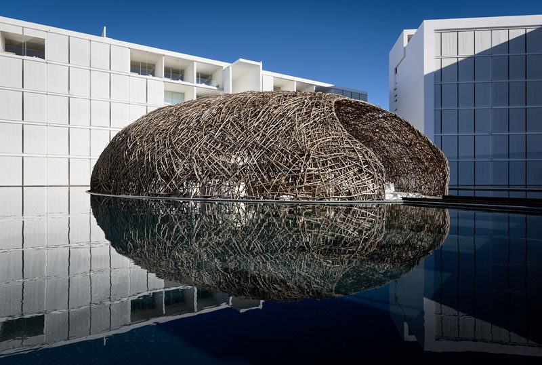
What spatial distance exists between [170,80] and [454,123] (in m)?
19.2

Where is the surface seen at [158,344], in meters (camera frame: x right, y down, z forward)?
(-0.39, 0.56, 1.19)

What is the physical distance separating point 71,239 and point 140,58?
24.4 metres

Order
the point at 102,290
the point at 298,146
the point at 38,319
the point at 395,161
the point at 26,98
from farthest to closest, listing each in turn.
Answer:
the point at 26,98 > the point at 395,161 > the point at 298,146 > the point at 102,290 > the point at 38,319

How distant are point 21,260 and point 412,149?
10216 mm

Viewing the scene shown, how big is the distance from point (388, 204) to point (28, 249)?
248 inches

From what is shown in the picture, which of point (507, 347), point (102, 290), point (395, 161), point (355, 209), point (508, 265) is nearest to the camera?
point (507, 347)

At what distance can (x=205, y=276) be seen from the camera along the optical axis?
1934 millimetres

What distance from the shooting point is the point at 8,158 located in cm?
1930

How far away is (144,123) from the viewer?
9.09 meters

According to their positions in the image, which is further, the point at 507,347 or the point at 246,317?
the point at 246,317

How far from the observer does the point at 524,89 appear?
70.1 ft

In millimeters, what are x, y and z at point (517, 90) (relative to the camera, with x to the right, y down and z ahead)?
(15429, -5751, 21391)

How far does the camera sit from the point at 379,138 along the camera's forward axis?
36.7 feet

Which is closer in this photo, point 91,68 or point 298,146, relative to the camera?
point 298,146

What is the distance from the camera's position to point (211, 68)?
87.4 feet

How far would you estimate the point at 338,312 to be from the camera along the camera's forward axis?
147 cm

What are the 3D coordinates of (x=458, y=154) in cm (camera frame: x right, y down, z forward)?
(1177, -177, 2145)

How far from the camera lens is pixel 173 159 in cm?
775

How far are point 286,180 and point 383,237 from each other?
418cm

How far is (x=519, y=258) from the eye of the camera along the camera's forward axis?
244 centimetres

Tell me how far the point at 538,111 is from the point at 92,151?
2786 cm
